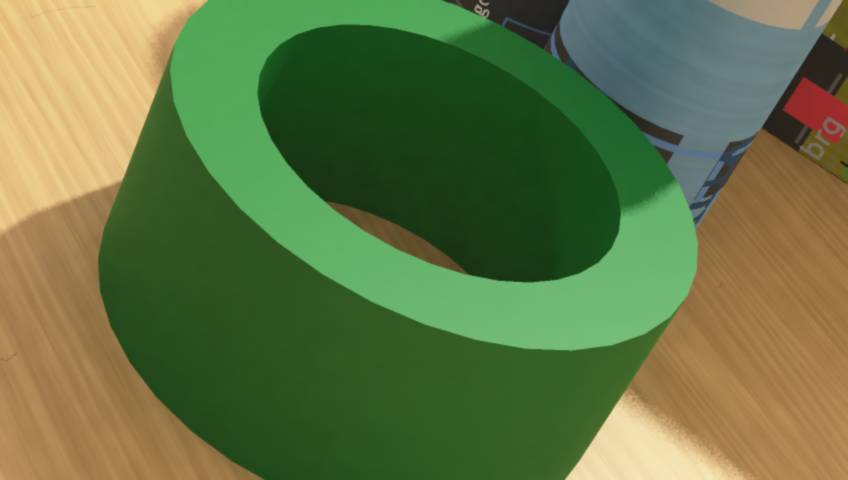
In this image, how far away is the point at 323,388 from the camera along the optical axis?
31.7 cm

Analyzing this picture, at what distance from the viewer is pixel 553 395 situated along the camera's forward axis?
324 millimetres

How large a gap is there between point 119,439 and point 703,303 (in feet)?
0.54

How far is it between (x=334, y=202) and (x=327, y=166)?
0.036 ft

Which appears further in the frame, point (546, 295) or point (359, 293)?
point (546, 295)

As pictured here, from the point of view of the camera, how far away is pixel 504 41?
390 mm

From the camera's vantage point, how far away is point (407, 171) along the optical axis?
0.40m

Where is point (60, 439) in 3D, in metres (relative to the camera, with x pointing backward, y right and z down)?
(-0.320, -0.064, 0.035)

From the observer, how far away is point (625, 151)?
1.229ft

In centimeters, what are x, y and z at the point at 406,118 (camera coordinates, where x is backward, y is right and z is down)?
(-39.1, -0.4, -2.6)

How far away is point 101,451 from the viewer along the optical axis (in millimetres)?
321

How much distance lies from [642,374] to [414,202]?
6.4 centimetres

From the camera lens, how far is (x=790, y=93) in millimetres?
503

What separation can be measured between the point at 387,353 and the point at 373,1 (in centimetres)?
9.9

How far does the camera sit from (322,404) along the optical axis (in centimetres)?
31.9

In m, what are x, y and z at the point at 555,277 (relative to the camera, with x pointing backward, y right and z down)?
(-0.380, 0.028, 0.008)

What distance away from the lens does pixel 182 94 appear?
32.8cm

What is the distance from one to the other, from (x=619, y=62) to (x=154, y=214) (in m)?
0.12

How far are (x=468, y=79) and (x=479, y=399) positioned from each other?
0.09 meters
